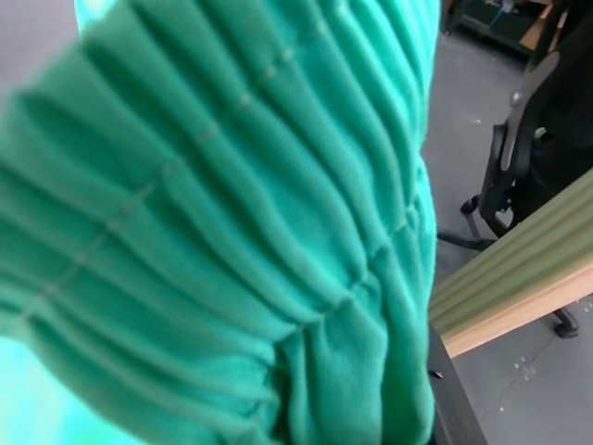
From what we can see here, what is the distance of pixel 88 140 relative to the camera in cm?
9.5

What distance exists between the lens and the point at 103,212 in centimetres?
9.7

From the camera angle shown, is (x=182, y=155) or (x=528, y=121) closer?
(x=182, y=155)

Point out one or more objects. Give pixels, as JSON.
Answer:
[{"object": "waistband", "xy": [233, 233]}]

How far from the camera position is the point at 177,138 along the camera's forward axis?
9.4cm

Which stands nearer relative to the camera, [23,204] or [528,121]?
[23,204]

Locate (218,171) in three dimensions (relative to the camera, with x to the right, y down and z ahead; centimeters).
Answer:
(-1.9, -1.3, 9.3)

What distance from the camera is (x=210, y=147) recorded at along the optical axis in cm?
9.3

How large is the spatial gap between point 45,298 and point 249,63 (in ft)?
0.272

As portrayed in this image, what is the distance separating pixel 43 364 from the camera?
0.097m

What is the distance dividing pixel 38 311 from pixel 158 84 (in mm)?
69

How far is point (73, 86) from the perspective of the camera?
92mm

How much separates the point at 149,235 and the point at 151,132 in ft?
0.088

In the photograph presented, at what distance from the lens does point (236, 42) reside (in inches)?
3.58

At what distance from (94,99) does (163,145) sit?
21mm

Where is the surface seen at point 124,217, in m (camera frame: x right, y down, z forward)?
(-0.045, -0.001, 0.098)

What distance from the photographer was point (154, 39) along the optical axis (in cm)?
9.0
